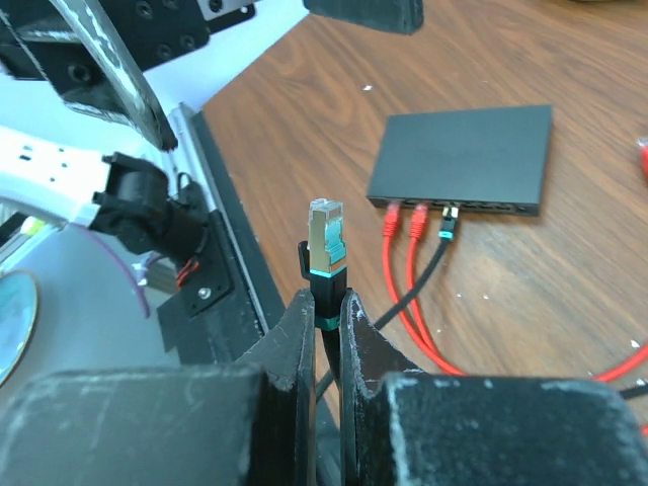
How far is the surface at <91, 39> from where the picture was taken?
roughly 91 mm

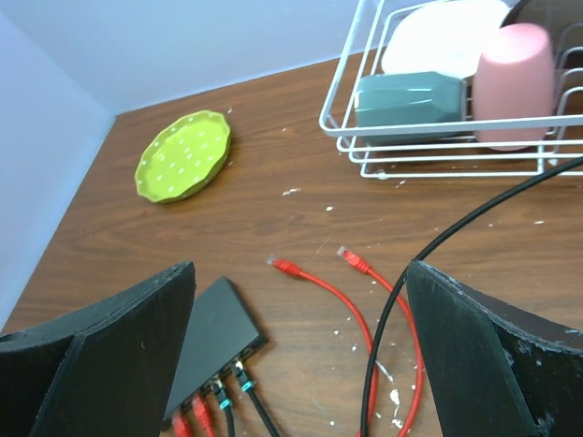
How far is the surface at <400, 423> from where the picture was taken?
roughly 321 mm

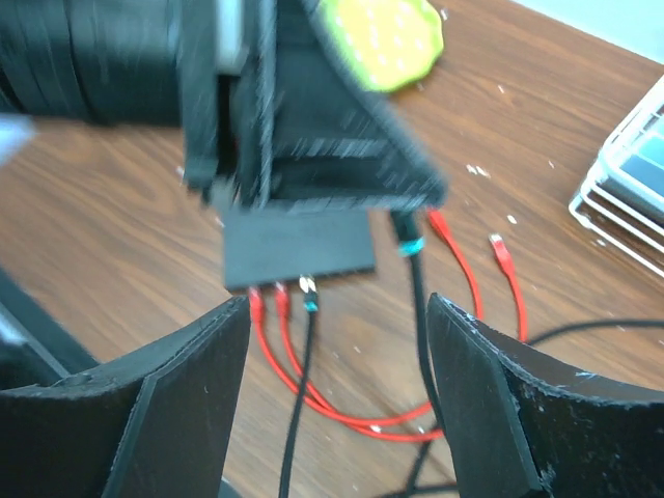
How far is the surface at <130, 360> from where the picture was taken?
roughly 87 mm

